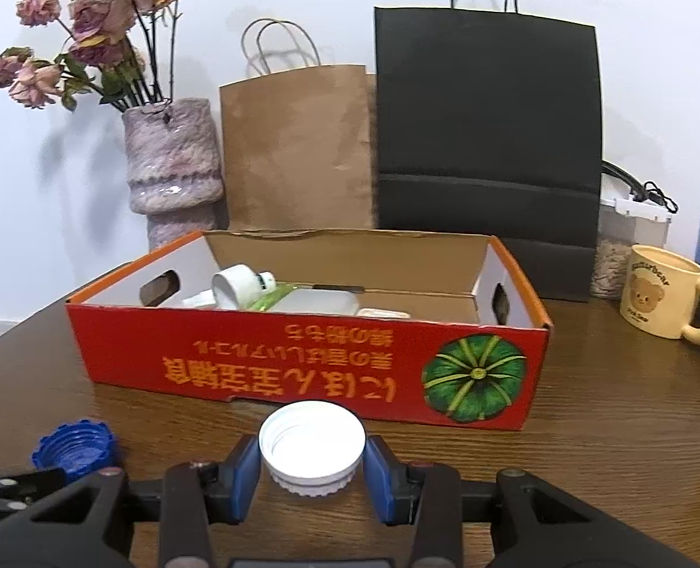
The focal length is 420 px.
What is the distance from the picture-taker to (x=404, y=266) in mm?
444

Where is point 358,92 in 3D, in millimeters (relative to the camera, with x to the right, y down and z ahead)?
(14, -238, 480)

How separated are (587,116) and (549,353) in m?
0.26

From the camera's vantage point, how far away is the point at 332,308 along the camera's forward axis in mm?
311

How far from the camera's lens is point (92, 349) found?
10.66 inches

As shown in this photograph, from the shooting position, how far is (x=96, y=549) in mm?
47

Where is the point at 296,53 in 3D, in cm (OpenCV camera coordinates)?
(-6.7, -32.7, 52.3)

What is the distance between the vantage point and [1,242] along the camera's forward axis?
28.86 inches

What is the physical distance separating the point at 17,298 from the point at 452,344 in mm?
1019

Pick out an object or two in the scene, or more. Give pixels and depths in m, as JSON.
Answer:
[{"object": "red cardboard box", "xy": [312, 356], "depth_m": 0.237}, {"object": "white cap", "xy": [312, 449], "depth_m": 0.137}]

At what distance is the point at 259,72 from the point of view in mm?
540

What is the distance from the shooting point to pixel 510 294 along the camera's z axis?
0.30 m

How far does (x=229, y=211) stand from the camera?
1.864ft

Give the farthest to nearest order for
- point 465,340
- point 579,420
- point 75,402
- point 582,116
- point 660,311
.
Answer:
point 582,116
point 660,311
point 75,402
point 579,420
point 465,340

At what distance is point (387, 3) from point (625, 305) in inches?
18.74

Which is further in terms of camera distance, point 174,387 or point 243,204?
point 243,204

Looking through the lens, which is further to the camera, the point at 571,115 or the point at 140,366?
the point at 571,115

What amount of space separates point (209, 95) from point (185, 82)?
5.0 cm
